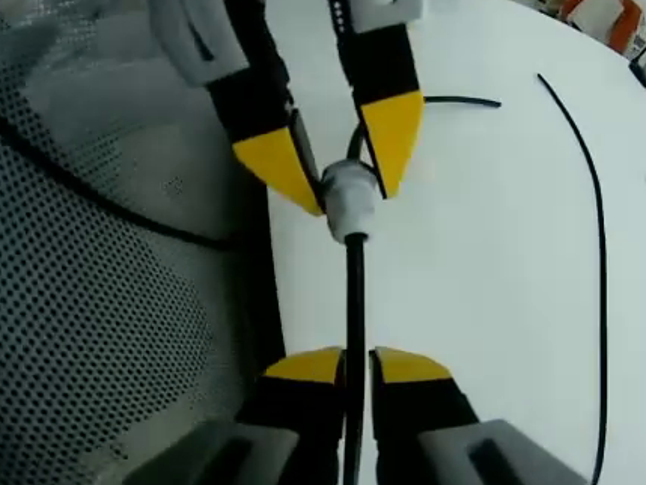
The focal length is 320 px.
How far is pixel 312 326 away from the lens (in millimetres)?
190

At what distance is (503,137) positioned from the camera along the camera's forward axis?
0.883ft

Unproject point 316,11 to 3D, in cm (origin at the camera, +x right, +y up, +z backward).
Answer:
(-1.6, 26.8, -30.2)

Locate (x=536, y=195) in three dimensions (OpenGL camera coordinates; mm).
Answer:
(201, 41, -250)

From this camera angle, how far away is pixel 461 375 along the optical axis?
0.620ft

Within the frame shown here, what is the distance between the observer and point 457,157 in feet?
0.82

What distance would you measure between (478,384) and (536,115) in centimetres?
31.1

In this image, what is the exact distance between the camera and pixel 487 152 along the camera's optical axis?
258mm

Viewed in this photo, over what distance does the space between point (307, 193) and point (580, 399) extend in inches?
11.27

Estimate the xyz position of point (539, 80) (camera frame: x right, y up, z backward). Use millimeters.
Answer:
(300, 224, -327)

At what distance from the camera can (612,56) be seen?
48.4 cm

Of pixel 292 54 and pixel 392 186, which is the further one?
pixel 292 54

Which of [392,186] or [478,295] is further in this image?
[478,295]

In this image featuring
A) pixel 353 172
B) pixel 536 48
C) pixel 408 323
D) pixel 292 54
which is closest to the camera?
pixel 353 172

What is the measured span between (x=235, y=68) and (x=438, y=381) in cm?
11.0

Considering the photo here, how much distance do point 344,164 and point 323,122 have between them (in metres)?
0.14

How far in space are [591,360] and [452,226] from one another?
19.2 centimetres

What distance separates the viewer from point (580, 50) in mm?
421

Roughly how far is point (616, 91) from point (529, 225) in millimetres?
543

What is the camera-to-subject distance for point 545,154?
273 millimetres

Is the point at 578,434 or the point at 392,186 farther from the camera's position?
the point at 578,434

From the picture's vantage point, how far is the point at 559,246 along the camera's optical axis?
23.5 centimetres

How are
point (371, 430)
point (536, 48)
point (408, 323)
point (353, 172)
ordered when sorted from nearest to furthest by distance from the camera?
point (353, 172) → point (371, 430) → point (408, 323) → point (536, 48)
